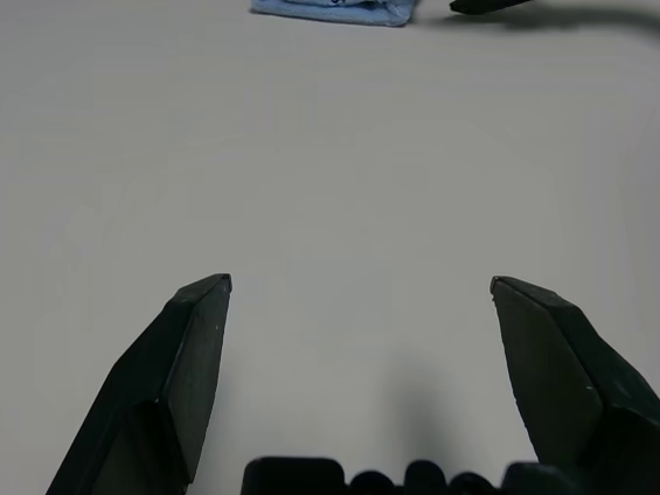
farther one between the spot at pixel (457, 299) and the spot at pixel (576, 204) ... spot at pixel (576, 204)
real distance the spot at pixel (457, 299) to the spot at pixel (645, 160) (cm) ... 17.2
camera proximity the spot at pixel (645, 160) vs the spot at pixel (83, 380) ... spot at pixel (83, 380)
